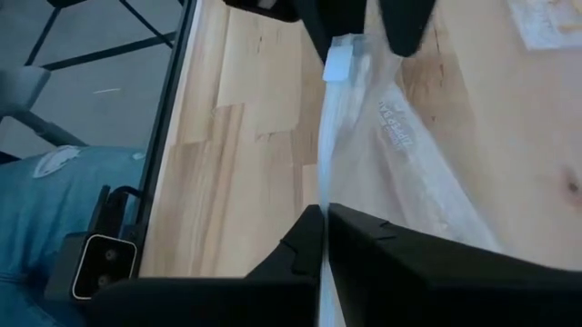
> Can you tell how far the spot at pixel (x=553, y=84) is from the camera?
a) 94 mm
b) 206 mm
b) 206 mm
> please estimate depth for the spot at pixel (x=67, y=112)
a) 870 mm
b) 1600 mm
b) 1600 mm
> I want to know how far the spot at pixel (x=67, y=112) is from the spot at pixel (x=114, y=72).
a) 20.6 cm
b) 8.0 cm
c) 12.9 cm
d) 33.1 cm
d) 33.1 cm
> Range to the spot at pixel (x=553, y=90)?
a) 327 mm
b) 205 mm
b) 205 mm
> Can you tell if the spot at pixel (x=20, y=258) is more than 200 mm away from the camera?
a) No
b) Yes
b) Yes
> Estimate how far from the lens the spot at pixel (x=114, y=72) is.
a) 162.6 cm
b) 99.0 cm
a) 162.6 cm
